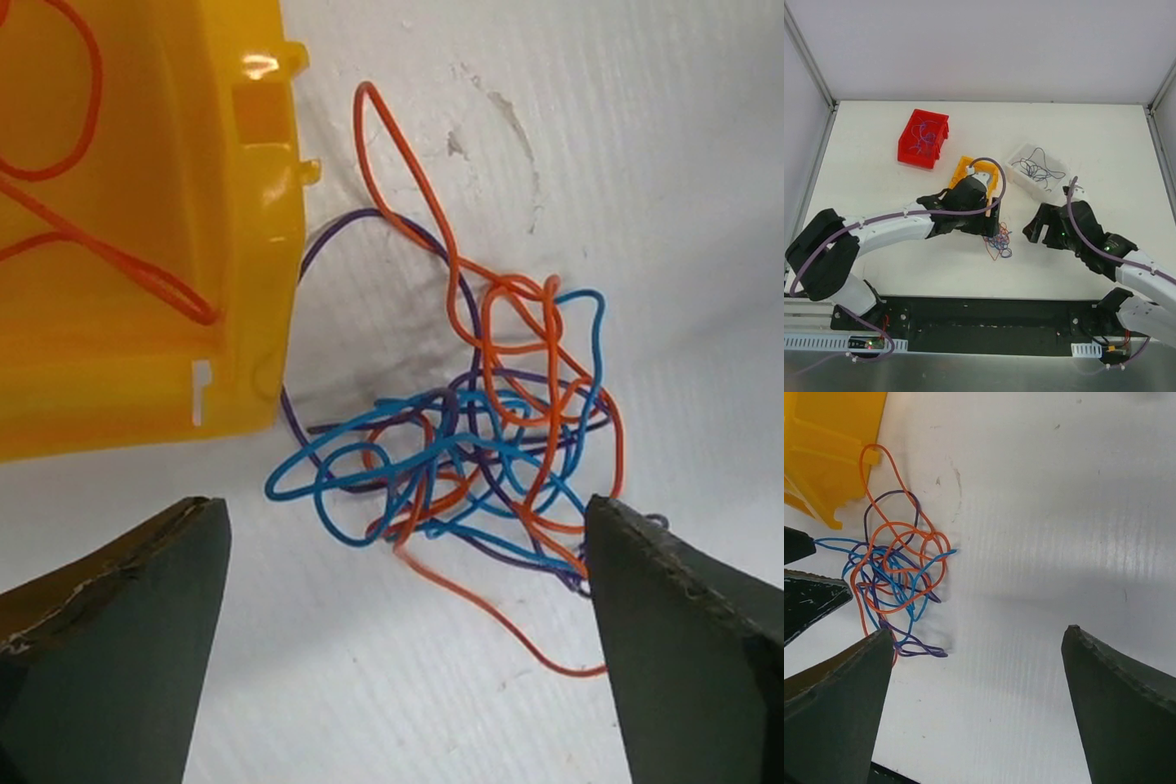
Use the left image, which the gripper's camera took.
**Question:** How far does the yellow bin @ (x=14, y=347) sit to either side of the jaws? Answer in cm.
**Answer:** Looks like 6.8cm left.

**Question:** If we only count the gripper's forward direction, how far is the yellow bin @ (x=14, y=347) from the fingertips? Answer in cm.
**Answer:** 1.2cm or so.

